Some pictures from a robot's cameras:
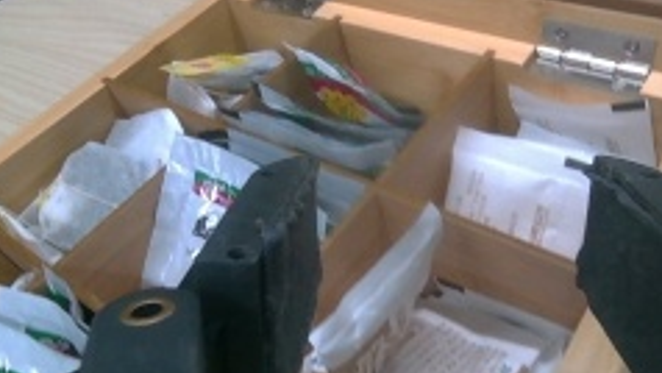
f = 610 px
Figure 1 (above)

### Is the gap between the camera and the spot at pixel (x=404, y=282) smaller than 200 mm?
yes

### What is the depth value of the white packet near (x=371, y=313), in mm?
140

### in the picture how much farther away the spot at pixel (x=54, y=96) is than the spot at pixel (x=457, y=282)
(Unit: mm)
220

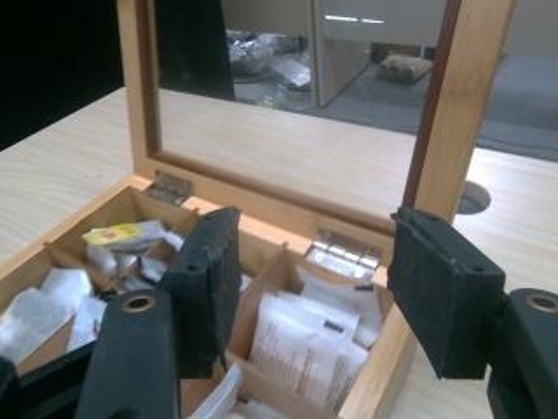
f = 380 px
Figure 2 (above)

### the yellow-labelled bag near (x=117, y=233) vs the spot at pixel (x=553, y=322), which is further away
yellow-labelled bag near (x=117, y=233)

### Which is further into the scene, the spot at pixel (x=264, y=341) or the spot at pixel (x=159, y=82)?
spot at pixel (x=159, y=82)

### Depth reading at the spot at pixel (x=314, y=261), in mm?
208

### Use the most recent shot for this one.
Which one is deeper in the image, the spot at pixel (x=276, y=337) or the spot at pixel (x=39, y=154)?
spot at pixel (x=39, y=154)

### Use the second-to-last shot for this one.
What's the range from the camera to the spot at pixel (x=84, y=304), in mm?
176

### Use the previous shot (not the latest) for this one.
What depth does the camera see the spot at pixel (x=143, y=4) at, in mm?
463

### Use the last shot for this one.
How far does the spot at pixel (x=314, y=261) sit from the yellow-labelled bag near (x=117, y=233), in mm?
135

